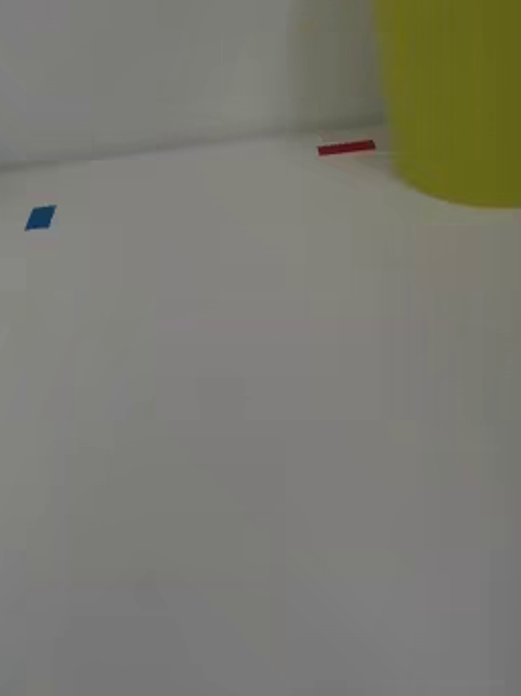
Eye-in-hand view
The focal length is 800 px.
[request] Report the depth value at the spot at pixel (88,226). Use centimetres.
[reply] The spot at pixel (88,226) sits about 57.0 centimetres away.
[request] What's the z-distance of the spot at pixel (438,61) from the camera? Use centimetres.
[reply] Estimated at 47.1 centimetres.
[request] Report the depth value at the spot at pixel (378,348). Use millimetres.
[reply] 418 millimetres.
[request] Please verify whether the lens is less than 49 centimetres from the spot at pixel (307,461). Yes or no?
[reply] yes
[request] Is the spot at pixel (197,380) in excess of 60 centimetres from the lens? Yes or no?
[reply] no
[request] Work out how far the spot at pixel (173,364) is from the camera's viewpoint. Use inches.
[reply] Looks like 16.8 inches.
